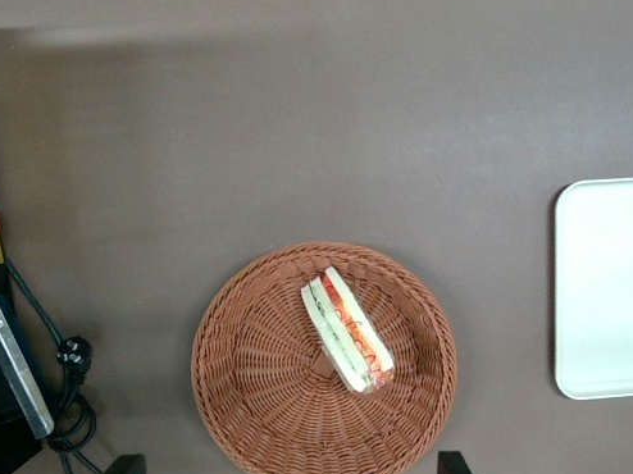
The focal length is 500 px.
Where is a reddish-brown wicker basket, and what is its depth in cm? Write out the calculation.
Pixel: (277, 408)
Endpoints: (192, 368), (455, 368)
Apparent span = 455 − 192 = 263 px
True span ≈ 28.8 cm
Depth = focal length × true span ÷ apparent span = 500 × 28.8 ÷ 263 = 54.8 cm
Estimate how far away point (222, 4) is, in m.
0.533
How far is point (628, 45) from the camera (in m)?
0.552
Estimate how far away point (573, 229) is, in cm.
58.1
